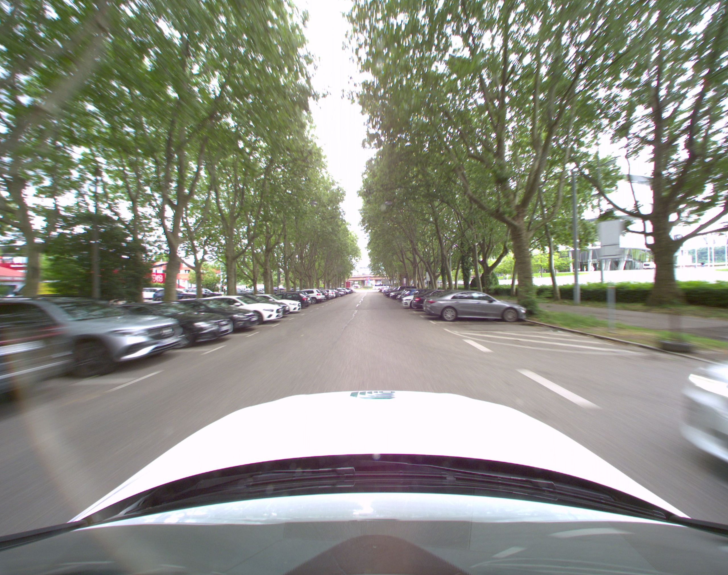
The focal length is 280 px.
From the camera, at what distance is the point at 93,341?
585 centimetres

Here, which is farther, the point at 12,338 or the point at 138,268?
the point at 138,268

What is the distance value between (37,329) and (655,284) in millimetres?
21971

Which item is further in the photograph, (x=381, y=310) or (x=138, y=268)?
(x=138, y=268)

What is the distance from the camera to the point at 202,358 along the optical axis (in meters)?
6.74

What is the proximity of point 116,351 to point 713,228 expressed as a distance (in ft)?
76.1

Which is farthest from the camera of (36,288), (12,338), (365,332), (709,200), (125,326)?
(709,200)

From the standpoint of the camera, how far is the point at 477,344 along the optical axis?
7.27 meters

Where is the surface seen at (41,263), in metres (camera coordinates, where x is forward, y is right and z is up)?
(15.38, -17.52, 1.28)

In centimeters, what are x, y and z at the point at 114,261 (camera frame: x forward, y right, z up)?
(2142, -1900, 195)

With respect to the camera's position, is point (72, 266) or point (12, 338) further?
point (72, 266)

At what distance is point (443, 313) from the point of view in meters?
12.6

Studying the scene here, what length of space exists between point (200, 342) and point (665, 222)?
2150 cm

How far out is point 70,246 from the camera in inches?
711

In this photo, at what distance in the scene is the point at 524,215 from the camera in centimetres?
1385

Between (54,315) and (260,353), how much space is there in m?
3.61

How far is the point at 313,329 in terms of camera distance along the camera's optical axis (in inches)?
417

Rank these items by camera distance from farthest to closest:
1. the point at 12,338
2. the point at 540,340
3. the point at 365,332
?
the point at 365,332, the point at 540,340, the point at 12,338

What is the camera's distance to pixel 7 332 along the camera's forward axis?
12.2ft

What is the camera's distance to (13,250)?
135ft

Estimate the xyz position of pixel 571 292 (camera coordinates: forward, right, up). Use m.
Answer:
(21.40, 16.42, -0.36)

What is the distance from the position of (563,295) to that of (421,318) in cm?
1662

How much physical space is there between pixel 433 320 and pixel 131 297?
21.1 m
